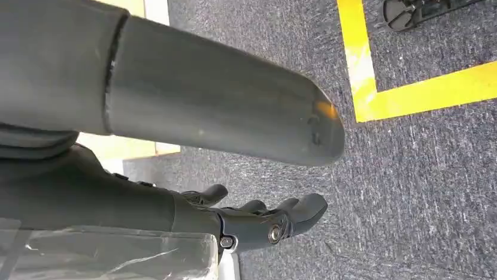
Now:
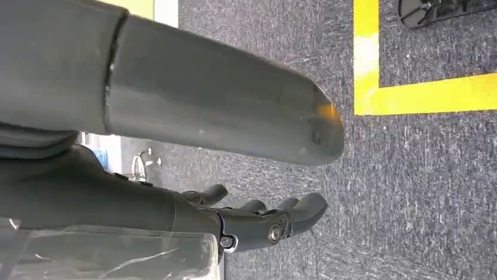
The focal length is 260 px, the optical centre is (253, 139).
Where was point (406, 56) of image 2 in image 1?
[399, 58]
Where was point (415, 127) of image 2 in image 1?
[421, 126]
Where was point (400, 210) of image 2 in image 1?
[420, 213]
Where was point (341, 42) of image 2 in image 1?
[333, 54]
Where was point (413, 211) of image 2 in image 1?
[434, 213]
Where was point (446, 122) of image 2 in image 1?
[451, 116]
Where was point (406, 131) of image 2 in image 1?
[412, 131]
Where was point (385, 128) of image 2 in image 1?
[390, 131]
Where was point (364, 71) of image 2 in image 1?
[360, 79]
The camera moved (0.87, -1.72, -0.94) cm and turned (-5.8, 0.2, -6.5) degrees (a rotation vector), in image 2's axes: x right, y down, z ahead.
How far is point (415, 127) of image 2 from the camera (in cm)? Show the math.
Match in image 1: (421, 126)
Lens distortion: small
With the camera's turn undone = (421, 126) rotated by (5.8, -0.2, 6.5) degrees = (423, 119)
Parallax in x = 423 - 415 = 8 px, too small to triangulate
Depth ≈ 55.7 cm
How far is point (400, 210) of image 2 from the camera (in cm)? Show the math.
Match in image 1: (420, 213)
Lens distortion: small
With the camera's turn undone = (420, 213) rotated by (5.8, -0.2, 6.5) degrees = (407, 203)
Parallax in x = 407 - 400 = 7 px, too small to triangulate
Depth ≈ 59.0 cm
